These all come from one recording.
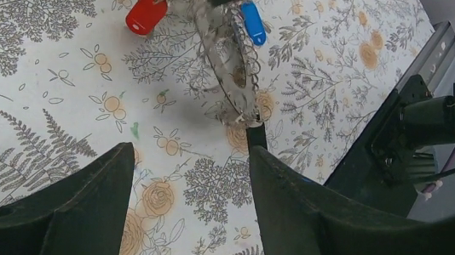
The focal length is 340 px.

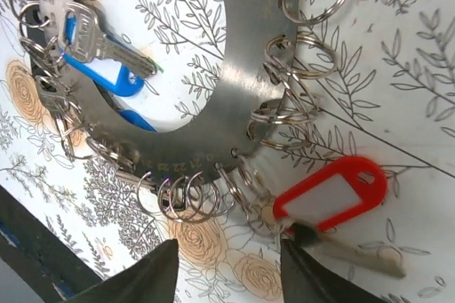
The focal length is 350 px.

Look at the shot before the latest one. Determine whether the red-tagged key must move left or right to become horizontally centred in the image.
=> right
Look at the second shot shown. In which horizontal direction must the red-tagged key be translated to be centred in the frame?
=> left
